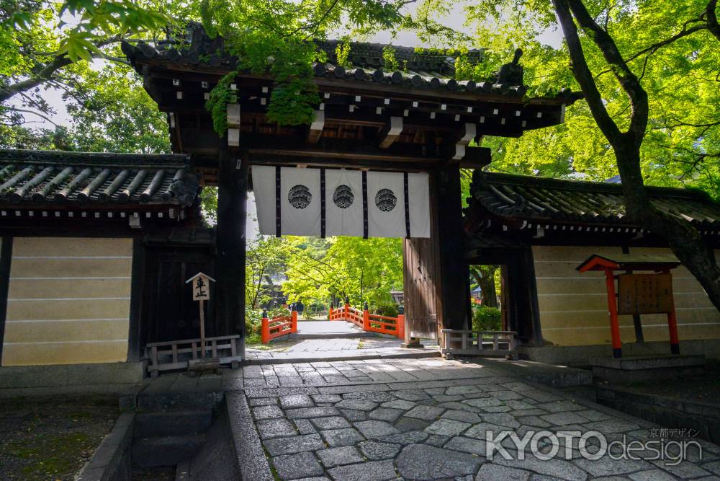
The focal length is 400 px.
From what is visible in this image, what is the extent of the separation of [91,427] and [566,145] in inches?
464

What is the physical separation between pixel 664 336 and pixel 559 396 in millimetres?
5554

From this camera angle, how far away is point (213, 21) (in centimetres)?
673

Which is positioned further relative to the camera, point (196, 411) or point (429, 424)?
point (196, 411)

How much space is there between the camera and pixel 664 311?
320 inches

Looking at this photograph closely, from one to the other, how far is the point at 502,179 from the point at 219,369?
24.8ft

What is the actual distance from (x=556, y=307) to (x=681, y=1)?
20.8ft

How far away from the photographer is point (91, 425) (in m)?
5.28

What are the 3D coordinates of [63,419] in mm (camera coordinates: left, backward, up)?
(4067, -5516, -2451)

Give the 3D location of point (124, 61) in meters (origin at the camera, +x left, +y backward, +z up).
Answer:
(8.42, -14.35, 6.38)

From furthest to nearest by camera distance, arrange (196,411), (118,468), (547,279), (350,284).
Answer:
(350,284)
(547,279)
(196,411)
(118,468)

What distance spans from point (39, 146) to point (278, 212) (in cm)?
1229

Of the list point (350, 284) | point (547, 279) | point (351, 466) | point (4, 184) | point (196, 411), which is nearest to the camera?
point (351, 466)

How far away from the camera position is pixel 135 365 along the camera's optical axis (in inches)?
274

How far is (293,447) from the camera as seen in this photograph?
3955mm

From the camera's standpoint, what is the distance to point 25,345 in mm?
6812

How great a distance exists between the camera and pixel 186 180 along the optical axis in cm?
756

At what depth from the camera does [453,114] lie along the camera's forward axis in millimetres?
8117

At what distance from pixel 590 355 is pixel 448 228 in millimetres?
4176

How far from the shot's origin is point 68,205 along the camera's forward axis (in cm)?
626

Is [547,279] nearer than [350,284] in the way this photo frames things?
Yes

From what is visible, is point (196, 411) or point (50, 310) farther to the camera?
point (50, 310)

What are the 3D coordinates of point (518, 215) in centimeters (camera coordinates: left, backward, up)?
(-302, -765, 47)
